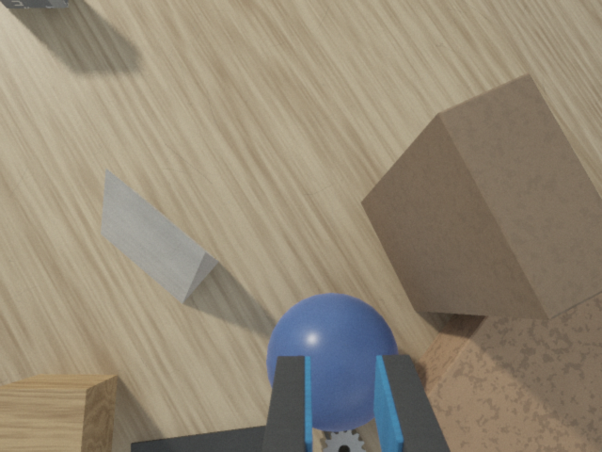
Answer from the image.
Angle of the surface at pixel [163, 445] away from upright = 89°
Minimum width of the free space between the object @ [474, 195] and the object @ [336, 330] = 2.5 cm
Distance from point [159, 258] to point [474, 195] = 16.7 cm
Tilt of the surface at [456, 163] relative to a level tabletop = 90°
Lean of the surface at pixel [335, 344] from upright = 69°
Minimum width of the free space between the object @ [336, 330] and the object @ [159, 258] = 4.8 cm
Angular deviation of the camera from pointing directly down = 10°
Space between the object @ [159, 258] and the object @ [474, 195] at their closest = 9.2 cm
